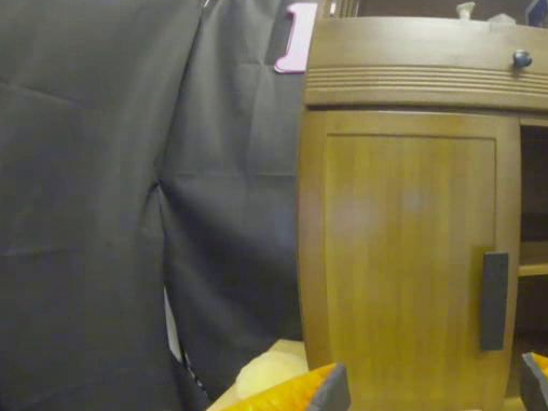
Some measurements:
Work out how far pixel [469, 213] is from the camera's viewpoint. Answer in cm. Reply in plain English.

It's 33.4 cm away.

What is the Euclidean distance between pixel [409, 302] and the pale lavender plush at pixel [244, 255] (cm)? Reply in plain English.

I can't answer that: there isn't a pale lavender plush in the photo.

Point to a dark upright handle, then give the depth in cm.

[494, 300], 31.1 cm

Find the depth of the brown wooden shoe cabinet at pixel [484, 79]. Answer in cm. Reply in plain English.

32.2 cm.

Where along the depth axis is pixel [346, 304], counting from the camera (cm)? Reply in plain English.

I'd estimate 37.8 cm.

